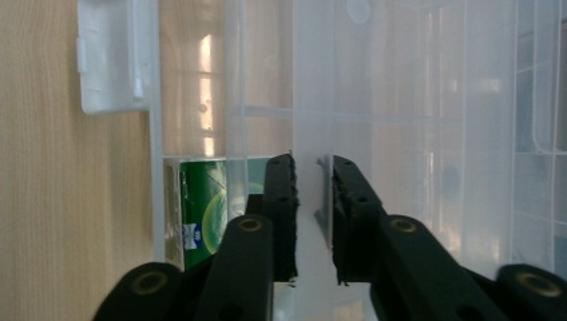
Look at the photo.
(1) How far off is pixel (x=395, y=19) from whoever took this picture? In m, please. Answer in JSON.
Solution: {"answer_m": 0.203}
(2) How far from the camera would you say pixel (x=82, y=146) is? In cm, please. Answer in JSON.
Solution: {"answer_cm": 21.1}
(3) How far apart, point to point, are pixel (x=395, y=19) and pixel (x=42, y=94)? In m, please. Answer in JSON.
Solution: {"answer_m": 0.251}
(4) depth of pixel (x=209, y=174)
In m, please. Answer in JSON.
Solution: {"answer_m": 0.175}
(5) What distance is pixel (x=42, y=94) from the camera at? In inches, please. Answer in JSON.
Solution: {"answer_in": 7.9}
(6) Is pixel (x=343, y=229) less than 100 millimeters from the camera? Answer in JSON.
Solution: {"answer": true}
